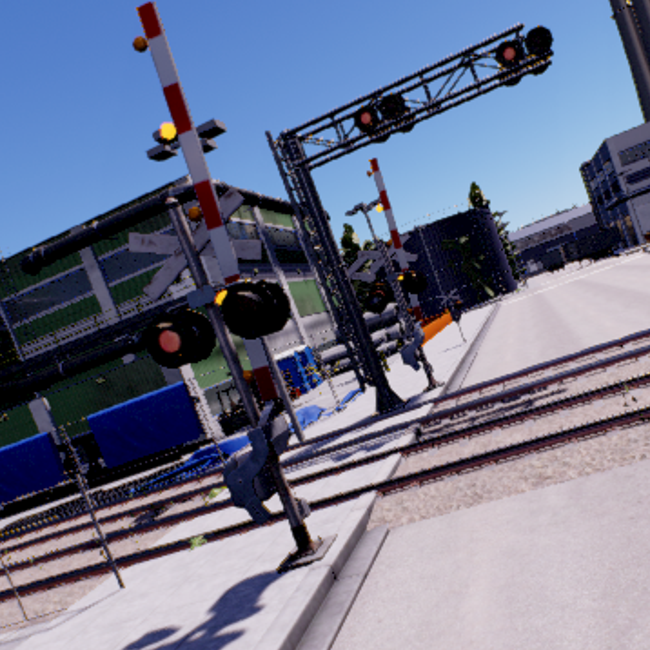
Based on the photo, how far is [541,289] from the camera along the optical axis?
58122mm

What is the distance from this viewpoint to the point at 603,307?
80.5 ft

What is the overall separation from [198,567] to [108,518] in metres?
8.47

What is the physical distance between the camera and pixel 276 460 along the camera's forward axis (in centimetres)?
807

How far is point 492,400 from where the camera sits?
13347 millimetres

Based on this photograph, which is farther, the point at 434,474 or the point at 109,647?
the point at 434,474

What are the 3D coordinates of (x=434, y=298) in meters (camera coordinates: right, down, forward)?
(14.84, -3.32, 75.63)

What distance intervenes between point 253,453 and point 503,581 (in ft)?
11.7

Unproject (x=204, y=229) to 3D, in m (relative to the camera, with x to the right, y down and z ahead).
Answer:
(-1.55, -1.25, 8.22)

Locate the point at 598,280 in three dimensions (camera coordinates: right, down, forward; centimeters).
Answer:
(2082, -333, 4161)

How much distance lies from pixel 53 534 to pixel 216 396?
49.0 ft

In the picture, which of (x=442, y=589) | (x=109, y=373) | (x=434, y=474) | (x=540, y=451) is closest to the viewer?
(x=442, y=589)

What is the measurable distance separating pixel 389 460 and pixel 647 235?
74.7 metres

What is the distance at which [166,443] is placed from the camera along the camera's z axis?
20624 mm

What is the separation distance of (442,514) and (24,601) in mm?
8651

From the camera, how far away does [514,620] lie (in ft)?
16.4

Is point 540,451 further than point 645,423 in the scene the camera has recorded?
Yes

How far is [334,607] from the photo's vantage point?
261 inches

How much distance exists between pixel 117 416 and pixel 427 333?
25.6 metres

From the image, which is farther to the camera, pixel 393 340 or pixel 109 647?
pixel 393 340

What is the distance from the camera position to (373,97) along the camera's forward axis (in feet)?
54.4

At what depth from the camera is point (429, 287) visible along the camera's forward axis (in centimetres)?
7574

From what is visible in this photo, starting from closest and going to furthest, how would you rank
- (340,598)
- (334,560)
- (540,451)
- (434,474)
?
(340,598)
(334,560)
(540,451)
(434,474)
